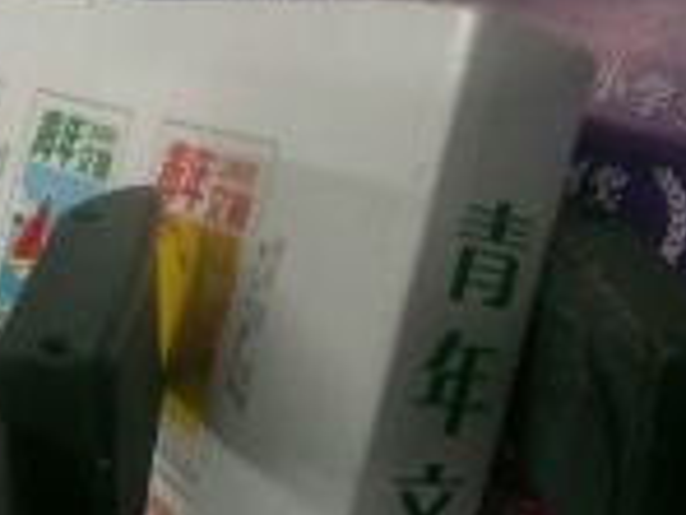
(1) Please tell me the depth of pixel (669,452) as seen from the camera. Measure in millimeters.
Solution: 75
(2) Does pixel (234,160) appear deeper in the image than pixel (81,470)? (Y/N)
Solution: Y
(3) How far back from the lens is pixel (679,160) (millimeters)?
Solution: 111
